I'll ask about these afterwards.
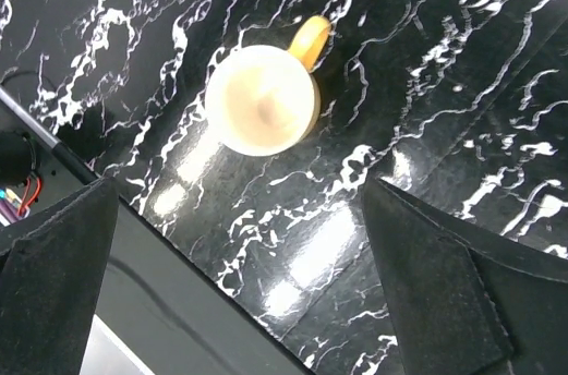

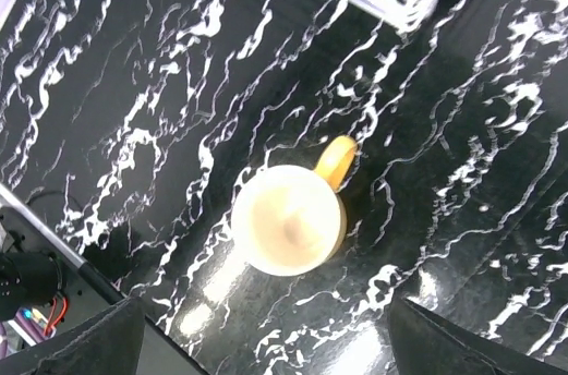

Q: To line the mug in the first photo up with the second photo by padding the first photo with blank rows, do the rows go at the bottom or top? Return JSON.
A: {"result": "top"}
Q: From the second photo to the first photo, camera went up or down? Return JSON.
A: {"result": "down"}
